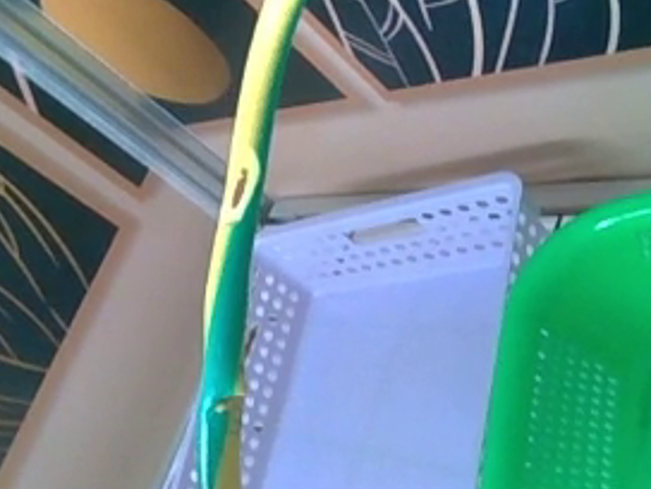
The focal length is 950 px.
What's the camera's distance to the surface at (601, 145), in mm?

Its depth is about 679 millimeters.

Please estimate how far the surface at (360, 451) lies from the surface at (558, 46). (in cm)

roughly 31.1 centimeters

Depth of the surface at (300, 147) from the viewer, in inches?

Maybe 33.5 inches.

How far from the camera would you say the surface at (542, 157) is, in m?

I'd say 0.719 meters.

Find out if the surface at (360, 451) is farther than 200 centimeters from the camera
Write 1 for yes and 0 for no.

0

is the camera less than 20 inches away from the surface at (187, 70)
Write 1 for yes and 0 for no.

0

